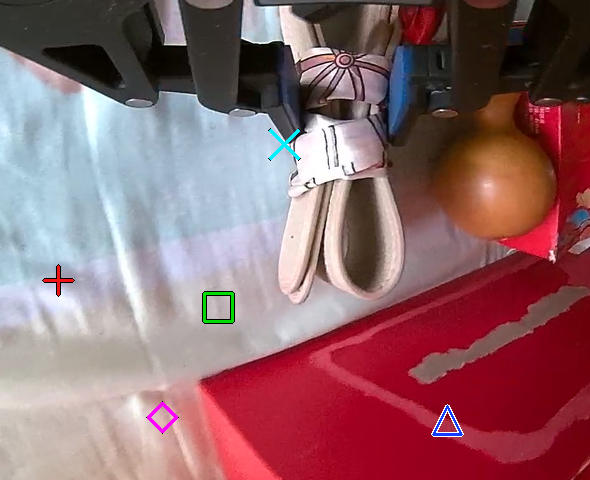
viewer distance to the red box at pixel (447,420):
0.14 m
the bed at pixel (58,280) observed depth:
0.15 m
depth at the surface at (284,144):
0.19 m
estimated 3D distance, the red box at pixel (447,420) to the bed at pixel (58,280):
0.14 m
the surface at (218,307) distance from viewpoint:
0.18 m
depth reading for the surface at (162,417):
0.18 m
